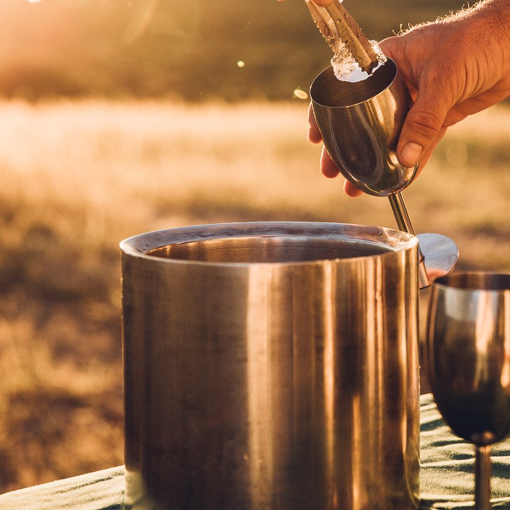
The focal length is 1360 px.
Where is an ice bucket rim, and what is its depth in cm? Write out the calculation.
Pixel: (265, 231)
Endpoints: (118, 245), (416, 238)
Span in pixels = √((416 − 118)² + (245 − 238)²) = 298 px
True span ≈ 18.8 cm
Depth = focal length × true span ÷ span in pixels = 1360 × 18.8 ÷ 298 = 85.8 cm
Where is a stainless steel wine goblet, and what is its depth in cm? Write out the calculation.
Pixel: (373, 149)
Endpoints: (329, 68), (438, 275)
Span in pixels = √((438 − 329)² + (275 − 68)²) = 234 px
True span ≈ 16.4 cm
Depth = focal length × true span ÷ span in pixels = 1360 × 16.4 ÷ 234 = 95.3 cm
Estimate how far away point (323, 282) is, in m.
0.75
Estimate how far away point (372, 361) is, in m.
0.77
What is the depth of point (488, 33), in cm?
112.9
